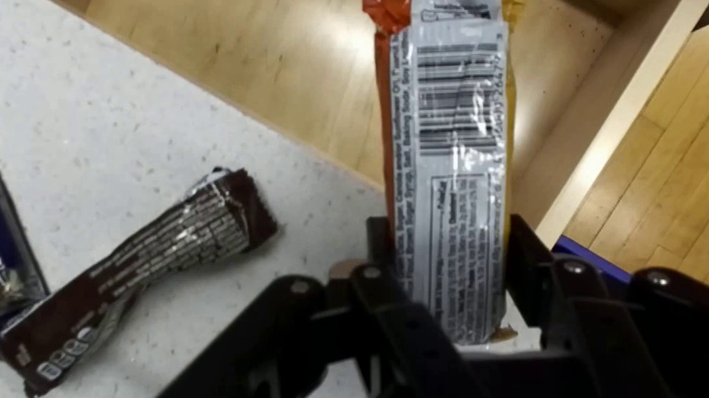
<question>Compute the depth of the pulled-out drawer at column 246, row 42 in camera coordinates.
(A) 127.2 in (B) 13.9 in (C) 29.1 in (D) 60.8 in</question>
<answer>(B) 13.9 in</answer>
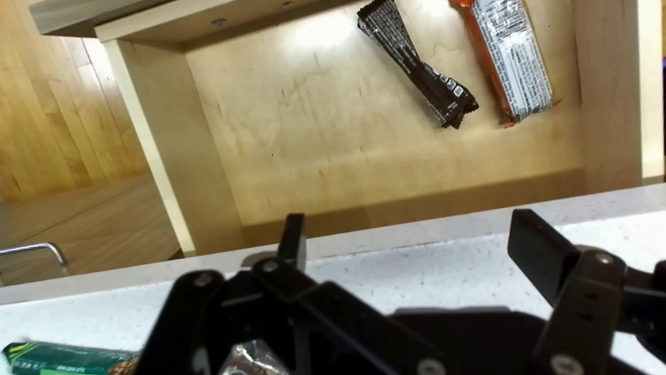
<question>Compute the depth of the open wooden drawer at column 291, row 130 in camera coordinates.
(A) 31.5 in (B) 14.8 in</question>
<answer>(B) 14.8 in</answer>
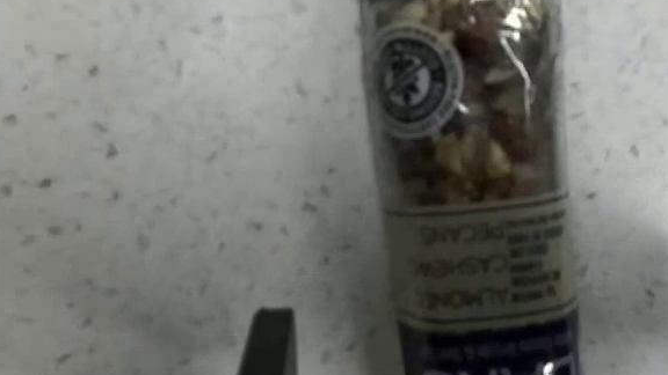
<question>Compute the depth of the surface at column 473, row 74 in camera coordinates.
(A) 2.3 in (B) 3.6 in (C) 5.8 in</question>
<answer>(C) 5.8 in</answer>
